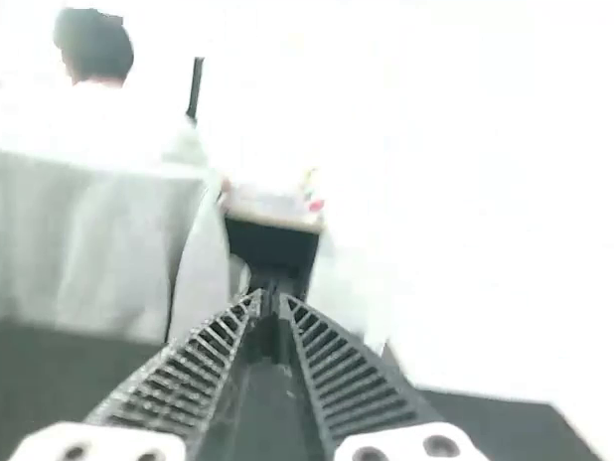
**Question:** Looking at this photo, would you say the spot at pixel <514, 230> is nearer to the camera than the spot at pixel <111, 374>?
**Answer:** nope

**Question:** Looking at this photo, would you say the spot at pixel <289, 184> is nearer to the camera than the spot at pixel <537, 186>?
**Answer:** nope

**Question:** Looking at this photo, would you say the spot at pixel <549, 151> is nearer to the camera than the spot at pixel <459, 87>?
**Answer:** yep

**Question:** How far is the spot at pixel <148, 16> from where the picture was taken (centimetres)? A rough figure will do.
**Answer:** 221 cm

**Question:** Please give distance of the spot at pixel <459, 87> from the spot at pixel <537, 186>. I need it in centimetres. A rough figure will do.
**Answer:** 45 cm

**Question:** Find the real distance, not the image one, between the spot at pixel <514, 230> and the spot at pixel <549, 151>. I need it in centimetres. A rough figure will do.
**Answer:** 17 cm

